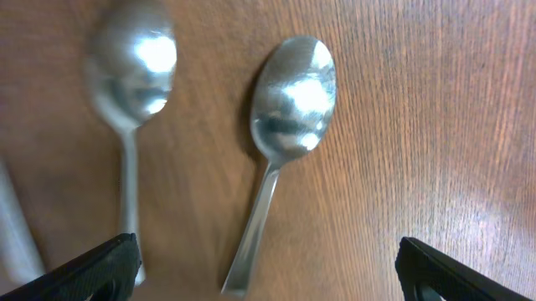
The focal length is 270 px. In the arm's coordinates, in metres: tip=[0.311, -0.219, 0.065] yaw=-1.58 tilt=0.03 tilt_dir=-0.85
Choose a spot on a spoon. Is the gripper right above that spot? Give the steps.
Spoon: pixel (295, 96)
Going straight down, the gripper lands at: (263, 159)
Error right in the image ~ 0.017 m
Error up in the image ~ 0.040 m
Image right, in the arm's axes = (cos(yaw), sin(yaw)) = (cos(-1.58), sin(-1.58)) = (-0.009, -1.000)
Image up, in the arm's axes = (-sin(yaw), cos(yaw)) = (1.000, -0.009)
Move = error right * image right + error up * image up = 0.017 * (-0.009, -1.000) + 0.040 * (1.000, -0.009) = (0.040, -0.017) m
Goal = tip + move = (0.311, -0.219) + (0.040, -0.017) = (0.351, -0.236) m
Length of the move = sqrt(0.040**2 + (-0.017)**2) = 0.043 m
Lined up (within 0.02 m)? 0.043 >= 0.02, so no
